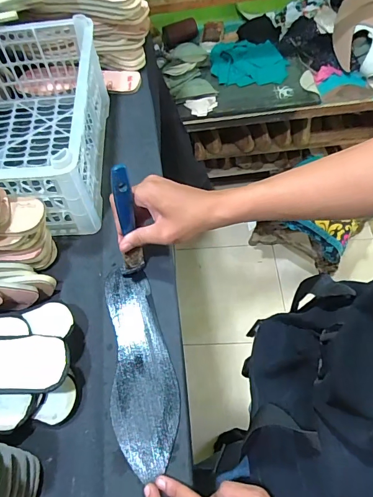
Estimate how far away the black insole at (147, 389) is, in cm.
44.0
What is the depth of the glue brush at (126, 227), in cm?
44.3
